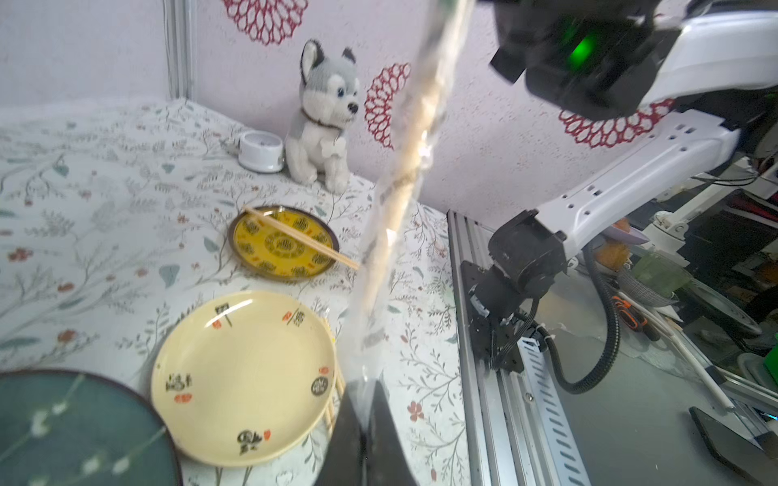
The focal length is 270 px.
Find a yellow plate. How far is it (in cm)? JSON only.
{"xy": [244, 367], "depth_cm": 25.0}
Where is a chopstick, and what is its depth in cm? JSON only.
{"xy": [287, 230], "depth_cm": 39.0}
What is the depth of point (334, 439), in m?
0.066
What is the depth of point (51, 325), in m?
0.232
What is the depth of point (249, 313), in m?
0.285
